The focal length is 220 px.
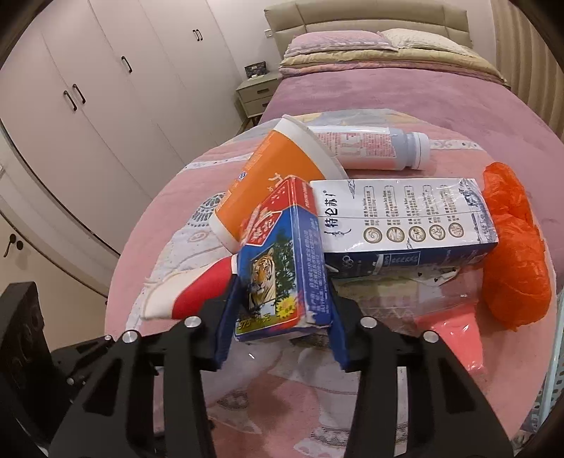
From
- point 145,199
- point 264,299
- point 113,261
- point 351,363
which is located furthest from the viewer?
point 145,199

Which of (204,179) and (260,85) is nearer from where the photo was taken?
(204,179)

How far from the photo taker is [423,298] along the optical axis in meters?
0.133

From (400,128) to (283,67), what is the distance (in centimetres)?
128.1

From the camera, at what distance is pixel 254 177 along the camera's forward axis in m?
0.165

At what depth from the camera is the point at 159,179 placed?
1058 mm

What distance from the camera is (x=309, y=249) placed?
0.331 feet

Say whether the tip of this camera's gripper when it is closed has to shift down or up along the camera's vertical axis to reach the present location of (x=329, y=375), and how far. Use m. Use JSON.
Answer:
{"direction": "down", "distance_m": 0.067}

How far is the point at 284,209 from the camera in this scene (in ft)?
0.374

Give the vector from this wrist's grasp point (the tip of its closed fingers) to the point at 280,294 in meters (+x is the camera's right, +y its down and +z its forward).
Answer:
(-0.002, -0.008, -0.035)

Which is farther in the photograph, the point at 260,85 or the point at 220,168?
the point at 260,85

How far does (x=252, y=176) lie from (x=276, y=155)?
25 millimetres

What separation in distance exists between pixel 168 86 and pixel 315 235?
1457 millimetres

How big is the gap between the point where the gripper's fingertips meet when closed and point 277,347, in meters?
0.059

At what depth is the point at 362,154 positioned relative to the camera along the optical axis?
0.183 m

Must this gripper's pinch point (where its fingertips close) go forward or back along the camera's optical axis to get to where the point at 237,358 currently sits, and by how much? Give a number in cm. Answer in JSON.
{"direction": "forward", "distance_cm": 2.4}

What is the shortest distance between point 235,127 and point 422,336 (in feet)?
6.819

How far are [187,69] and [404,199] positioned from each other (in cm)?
167.2

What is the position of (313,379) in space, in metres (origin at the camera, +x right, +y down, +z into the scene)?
(0.023, 0.108, 0.128)

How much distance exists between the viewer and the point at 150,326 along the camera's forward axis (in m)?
0.191

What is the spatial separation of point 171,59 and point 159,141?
2.038ft

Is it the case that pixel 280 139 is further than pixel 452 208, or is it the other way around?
pixel 280 139

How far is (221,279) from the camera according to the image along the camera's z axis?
0.128m

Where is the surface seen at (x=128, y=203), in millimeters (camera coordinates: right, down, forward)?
(-754, -128, 868)

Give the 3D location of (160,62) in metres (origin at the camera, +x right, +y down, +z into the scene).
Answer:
(-0.751, -1.033, 0.884)

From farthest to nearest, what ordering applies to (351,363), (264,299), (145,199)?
(145,199), (264,299), (351,363)

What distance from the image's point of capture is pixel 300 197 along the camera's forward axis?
118mm
